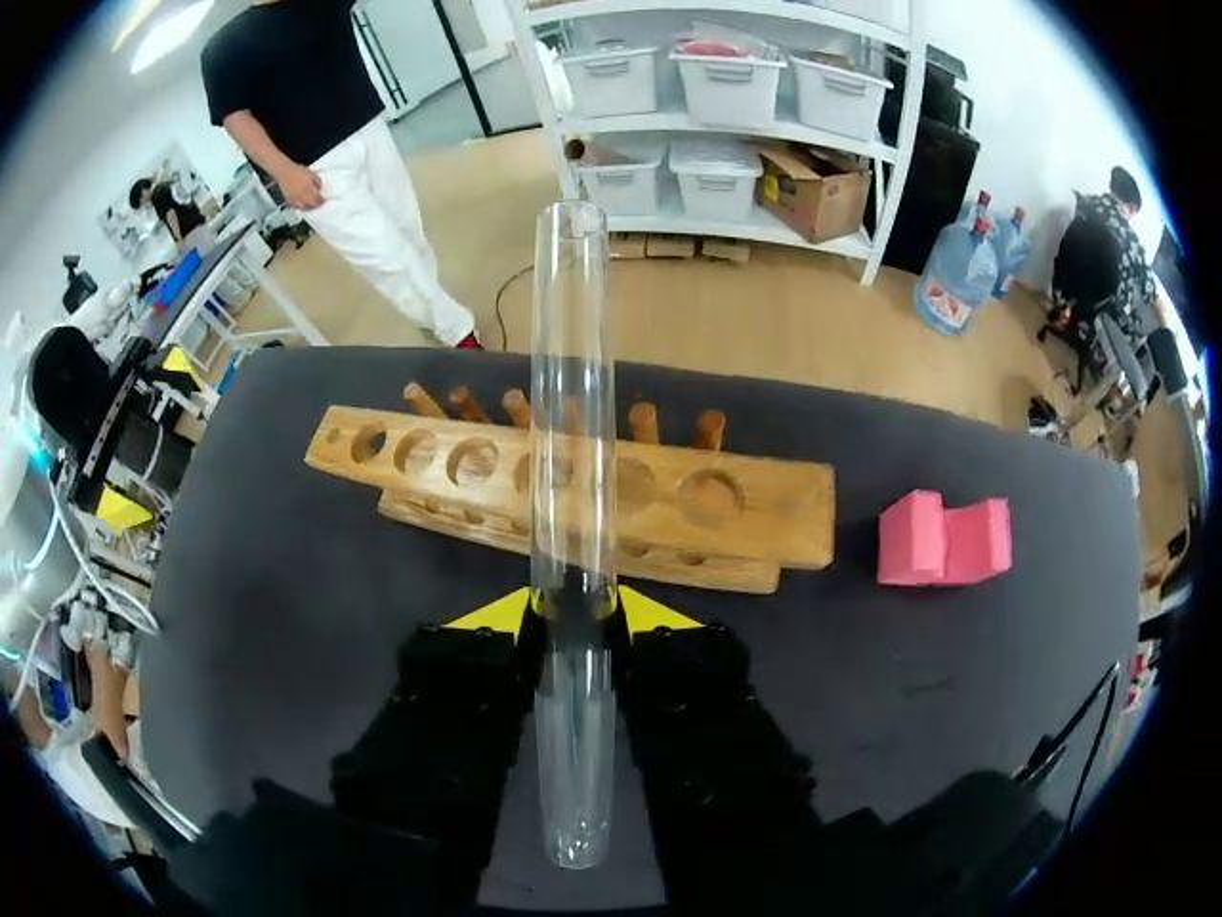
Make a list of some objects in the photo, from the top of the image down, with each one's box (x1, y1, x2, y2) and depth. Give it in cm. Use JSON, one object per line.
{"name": "white metal shelf", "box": [559, 94, 897, 164], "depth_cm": 87.3}
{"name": "white plastic storage bin", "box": [670, 139, 762, 222], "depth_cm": 103.9}
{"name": "white plastic storage bin", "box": [579, 139, 666, 216], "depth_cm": 118.5}
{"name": "cardboard box", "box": [756, 143, 873, 243], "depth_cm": 90.3}
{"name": "white metal shelf", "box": [607, 181, 871, 260], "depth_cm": 116.2}
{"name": "cardboard box", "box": [645, 235, 697, 258], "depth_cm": 138.4}
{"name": "cardboard box", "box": [701, 239, 750, 264], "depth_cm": 129.0}
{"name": "pink block", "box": [878, 491, 947, 586], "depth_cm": 14.6}

